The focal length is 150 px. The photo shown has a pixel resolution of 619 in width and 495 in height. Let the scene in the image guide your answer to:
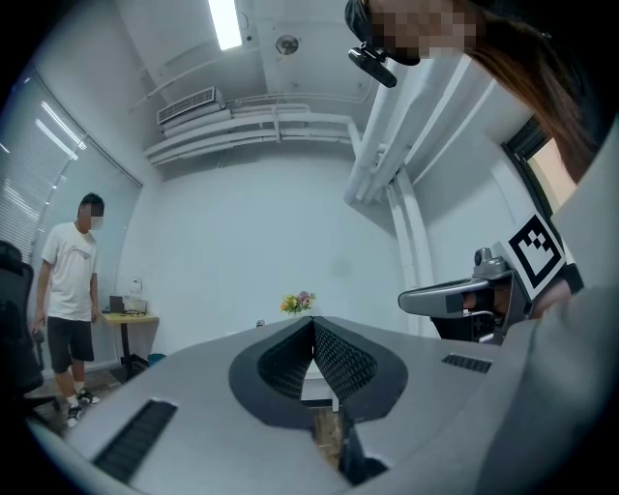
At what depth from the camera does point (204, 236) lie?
1360mm

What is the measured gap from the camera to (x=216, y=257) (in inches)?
50.91

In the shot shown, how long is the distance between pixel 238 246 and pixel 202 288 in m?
0.553

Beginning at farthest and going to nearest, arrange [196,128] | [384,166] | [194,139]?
[194,139], [196,128], [384,166]

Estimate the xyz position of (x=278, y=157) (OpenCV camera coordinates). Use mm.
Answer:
(-415, -1156, 1706)

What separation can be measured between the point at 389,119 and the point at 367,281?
123.7cm

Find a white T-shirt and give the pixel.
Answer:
[70,276]

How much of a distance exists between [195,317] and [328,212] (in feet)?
5.522

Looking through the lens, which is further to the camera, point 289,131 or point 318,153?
point 318,153

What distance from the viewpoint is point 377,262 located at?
4.278 ft

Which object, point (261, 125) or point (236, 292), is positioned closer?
point (236, 292)

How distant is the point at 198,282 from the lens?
3.980 feet

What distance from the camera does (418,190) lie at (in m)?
1.098

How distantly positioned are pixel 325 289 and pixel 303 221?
674 mm

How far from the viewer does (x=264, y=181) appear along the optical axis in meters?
1.576

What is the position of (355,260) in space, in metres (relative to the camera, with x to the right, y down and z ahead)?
(0.418, 0.136, 1.307)

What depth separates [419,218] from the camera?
0.860 metres

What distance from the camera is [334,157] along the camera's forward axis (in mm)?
1718
